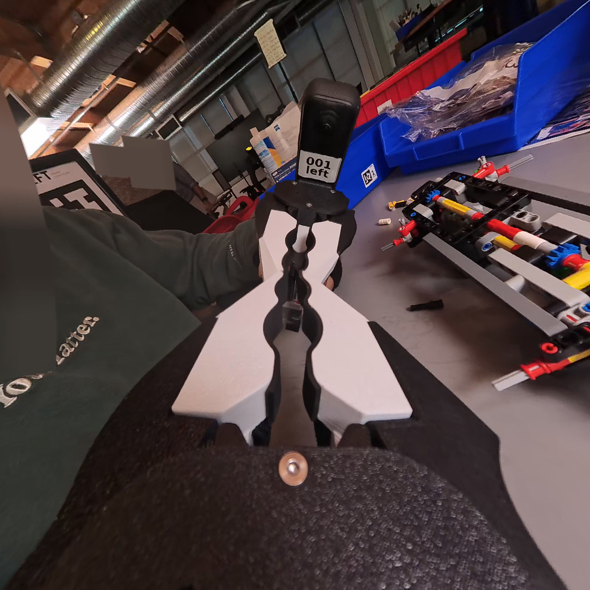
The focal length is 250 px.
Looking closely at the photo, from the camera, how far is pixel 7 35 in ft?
8.56

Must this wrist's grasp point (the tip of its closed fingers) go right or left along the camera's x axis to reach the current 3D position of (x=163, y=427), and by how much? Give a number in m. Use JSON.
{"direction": "left", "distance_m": 0.032}

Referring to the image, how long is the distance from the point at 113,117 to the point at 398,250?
6.54m

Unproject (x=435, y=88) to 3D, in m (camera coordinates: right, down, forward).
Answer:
(0.262, -0.385, 0.461)

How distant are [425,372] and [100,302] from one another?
12.56 inches

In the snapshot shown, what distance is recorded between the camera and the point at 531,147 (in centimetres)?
31.4

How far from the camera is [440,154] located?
38.3 centimetres

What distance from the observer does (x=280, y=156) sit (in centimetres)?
114.3

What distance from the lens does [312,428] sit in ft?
0.60

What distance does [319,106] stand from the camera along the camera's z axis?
7.50 inches

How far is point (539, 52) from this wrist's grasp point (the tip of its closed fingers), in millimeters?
392

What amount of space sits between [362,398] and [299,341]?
200 mm

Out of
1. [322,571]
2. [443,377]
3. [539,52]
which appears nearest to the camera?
[322,571]

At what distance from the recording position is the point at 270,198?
0.23 metres

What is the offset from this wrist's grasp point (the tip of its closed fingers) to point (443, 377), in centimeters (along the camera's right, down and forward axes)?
(9.6, 6.8, 0.8)

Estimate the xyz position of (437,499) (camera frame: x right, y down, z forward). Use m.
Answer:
(0.026, 0.038, 0.045)

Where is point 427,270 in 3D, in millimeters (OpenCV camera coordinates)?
(131, -24, 244)

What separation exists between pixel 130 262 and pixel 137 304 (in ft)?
0.23

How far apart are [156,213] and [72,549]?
1224 millimetres

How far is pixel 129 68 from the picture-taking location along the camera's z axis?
410.0 cm

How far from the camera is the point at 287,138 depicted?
1133mm

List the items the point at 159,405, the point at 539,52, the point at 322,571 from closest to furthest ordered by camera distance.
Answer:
the point at 322,571 → the point at 159,405 → the point at 539,52

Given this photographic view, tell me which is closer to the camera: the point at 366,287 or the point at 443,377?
the point at 443,377

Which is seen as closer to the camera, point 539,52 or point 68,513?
point 68,513

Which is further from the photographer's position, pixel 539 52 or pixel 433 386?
pixel 539 52

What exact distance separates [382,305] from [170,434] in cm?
21.6

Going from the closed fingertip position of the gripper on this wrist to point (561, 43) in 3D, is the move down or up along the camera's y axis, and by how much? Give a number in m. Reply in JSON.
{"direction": "up", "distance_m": 0.278}
